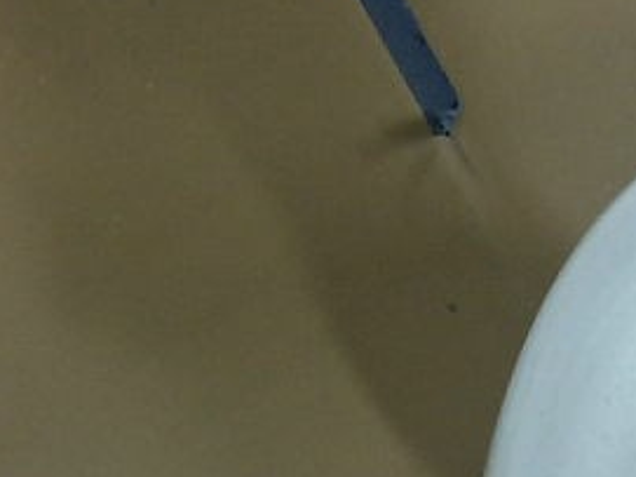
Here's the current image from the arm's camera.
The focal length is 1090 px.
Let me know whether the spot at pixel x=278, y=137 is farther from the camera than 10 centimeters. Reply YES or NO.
YES.
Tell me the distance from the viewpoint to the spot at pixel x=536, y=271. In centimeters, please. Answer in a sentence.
The spot at pixel x=536, y=271 has a depth from the camera of 26.3 centimeters.
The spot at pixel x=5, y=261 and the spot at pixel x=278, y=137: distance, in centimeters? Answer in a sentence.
The segment joining the spot at pixel x=5, y=261 and the spot at pixel x=278, y=137 has a length of 6.4 centimeters.
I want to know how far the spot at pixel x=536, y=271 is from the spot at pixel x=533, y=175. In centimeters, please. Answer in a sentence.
A straight line from the spot at pixel x=536, y=271 to the spot at pixel x=533, y=175 would be 2.4 centimeters long.
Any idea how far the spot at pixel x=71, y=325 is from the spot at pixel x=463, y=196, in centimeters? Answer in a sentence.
distance from the spot at pixel x=71, y=325 to the spot at pixel x=463, y=196 is roughly 9.4 centimeters
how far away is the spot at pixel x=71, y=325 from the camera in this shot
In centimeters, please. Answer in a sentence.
The range from the camera to the spot at pixel x=71, y=325 is 23.5 centimeters.
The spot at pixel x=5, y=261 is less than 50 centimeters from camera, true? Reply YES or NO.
YES.
